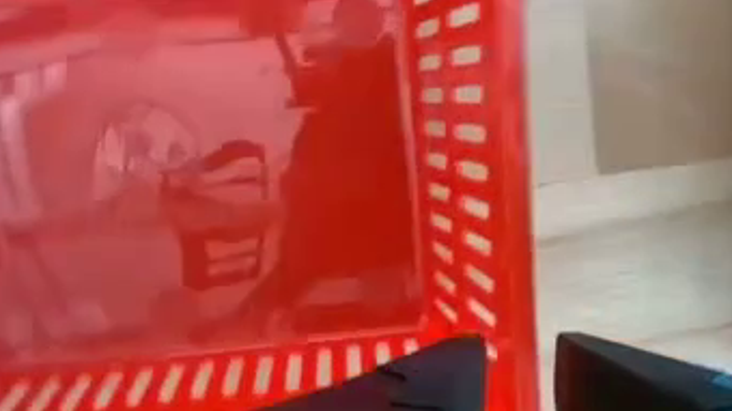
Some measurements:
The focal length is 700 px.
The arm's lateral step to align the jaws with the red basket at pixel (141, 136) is 87 millimetres to the left.
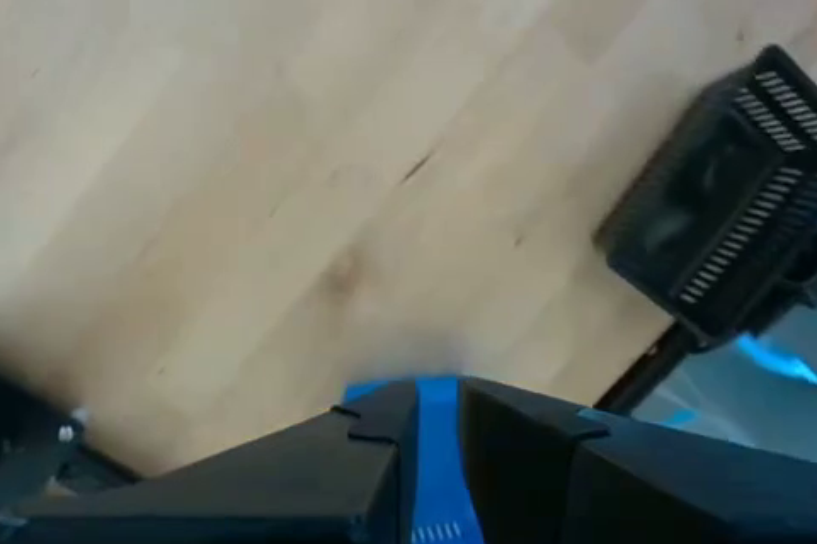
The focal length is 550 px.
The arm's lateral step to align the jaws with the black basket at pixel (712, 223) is 232 millimetres to the right.
